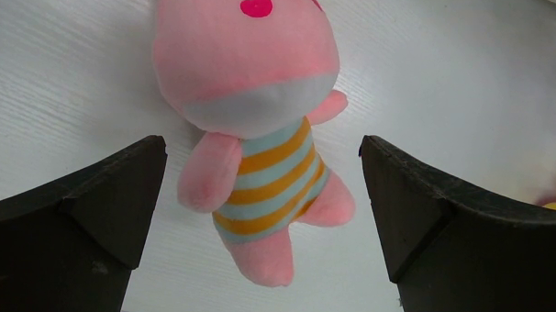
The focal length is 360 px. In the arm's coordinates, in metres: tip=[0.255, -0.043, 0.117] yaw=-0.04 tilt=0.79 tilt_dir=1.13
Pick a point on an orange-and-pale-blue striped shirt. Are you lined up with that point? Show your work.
Orange-and-pale-blue striped shirt: pixel (283, 173)
Spot straight below the gripper: (242, 126)
Gap right in the picture ≈ 0.027 m
Gap up in the picture ≈ -0.033 m
Picture right, in the arm's axes = (cos(yaw), sin(yaw)) = (cos(-0.04), sin(-0.04)) = (0.999, -0.040)
Picture up, in the arm's axes = (-sin(yaw), cos(yaw)) = (0.040, 0.999)
Move = gap right * picture right + gap up * picture up = 0.027 * (0.999, -0.040) + (-0.033) * (0.040, 0.999) = (0.026, -0.034) m
Target = tip + move = (0.255, -0.043) + (0.026, -0.034) = (0.281, -0.077) m
Distance to move = sqrt(0.026^2 + (-0.034)^2) = 0.043 m
Lined up (within 0.02 m)? 0.043 >= 0.02, so no
